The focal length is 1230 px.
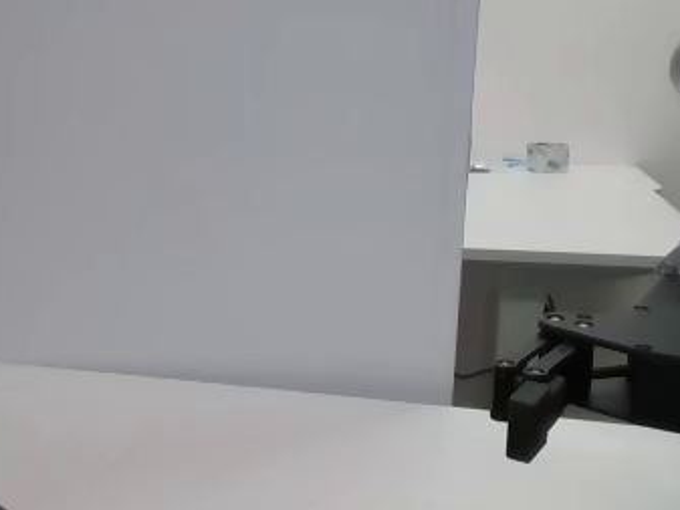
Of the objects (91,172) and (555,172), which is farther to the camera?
(555,172)

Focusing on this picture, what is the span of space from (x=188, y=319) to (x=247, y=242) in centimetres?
7.3

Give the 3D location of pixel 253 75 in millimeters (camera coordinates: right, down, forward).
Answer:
(-59, -122, 832)

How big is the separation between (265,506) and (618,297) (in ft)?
4.153

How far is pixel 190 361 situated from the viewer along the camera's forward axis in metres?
0.885

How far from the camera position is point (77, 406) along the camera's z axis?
32.05 inches

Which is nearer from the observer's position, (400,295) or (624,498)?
(624,498)

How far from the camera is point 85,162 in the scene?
862mm

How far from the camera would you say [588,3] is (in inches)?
108.65

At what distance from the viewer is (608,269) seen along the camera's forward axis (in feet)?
6.013

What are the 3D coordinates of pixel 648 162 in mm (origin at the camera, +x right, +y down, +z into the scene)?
(690, -208, 2806)

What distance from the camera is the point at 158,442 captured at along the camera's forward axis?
750 millimetres

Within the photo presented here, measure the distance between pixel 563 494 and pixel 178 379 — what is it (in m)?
0.307

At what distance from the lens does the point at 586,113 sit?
110.20 inches

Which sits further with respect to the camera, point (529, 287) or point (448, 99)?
point (529, 287)

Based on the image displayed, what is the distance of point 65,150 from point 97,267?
87 millimetres

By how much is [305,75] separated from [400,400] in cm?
23.5

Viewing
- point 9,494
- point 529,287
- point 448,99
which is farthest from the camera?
point 529,287

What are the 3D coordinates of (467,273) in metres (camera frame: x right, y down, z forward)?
(0.196, 0.028, 1.907)

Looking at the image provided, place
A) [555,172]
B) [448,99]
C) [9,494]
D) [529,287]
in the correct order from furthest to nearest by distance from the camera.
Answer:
[555,172] → [529,287] → [448,99] → [9,494]

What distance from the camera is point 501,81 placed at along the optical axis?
2.807 m

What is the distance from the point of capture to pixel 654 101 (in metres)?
2.782

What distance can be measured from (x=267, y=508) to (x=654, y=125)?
229.8 cm
